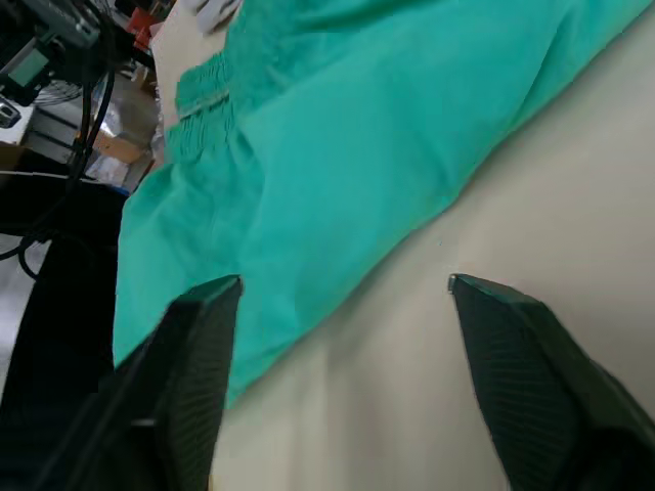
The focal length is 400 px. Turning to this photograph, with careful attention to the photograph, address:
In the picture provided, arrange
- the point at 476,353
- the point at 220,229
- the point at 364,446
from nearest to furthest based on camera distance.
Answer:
the point at 476,353 < the point at 364,446 < the point at 220,229

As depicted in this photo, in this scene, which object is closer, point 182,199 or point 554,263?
point 554,263

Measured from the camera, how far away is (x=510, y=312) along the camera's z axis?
75mm

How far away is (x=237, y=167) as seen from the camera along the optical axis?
212 millimetres

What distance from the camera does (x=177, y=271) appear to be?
192 millimetres

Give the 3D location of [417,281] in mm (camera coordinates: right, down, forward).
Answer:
(31, 14, 134)

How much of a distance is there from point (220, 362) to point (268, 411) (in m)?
0.099

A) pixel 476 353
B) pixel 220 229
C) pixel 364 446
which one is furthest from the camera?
pixel 220 229

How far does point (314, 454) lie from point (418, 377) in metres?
0.052

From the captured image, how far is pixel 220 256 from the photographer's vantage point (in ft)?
0.614

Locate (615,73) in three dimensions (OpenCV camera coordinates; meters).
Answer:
(0.079, -0.045, 0.107)

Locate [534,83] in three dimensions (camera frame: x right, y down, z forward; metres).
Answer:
(0.062, -0.046, 0.117)

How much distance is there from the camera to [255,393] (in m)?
0.179

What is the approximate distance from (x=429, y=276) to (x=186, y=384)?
8.9cm

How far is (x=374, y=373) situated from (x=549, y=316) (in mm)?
77

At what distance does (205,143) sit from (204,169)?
25 mm

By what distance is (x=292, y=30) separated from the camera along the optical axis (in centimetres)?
20.2

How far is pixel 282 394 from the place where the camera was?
16.6 centimetres

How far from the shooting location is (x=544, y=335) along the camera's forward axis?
0.067m

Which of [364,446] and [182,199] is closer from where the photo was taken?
[364,446]

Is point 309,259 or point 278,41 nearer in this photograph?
point 309,259

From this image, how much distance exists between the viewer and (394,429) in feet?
0.408

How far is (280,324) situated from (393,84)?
0.095 metres
